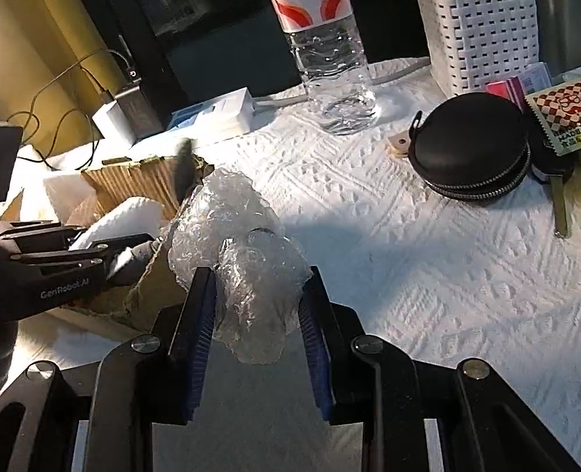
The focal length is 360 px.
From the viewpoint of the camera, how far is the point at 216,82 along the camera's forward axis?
78.7 cm

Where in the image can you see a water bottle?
(314, 24)

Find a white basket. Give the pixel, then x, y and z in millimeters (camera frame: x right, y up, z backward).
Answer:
[482, 29], at (162, 158, -225)

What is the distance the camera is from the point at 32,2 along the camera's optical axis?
1.286 ft

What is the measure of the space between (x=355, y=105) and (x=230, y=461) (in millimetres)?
283

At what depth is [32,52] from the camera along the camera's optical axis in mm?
451

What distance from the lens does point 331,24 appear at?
24.1cm

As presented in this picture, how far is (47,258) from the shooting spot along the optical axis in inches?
6.98

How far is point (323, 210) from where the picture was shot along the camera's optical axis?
26.0 cm

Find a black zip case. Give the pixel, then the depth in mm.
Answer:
[473,146], 195 mm

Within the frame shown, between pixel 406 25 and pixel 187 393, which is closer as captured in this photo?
pixel 187 393

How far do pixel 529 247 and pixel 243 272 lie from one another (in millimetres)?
169

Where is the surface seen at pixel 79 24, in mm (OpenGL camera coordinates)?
(-363, 357, -461)

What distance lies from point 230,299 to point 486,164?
6.55 inches

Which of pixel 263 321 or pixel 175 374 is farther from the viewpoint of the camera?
pixel 263 321

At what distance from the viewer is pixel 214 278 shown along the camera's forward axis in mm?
120

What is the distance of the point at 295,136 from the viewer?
34.1cm

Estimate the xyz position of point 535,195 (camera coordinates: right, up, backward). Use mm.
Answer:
(164, 20, -197)

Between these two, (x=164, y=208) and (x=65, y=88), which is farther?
(x=65, y=88)

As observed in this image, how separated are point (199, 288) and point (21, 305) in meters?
0.119
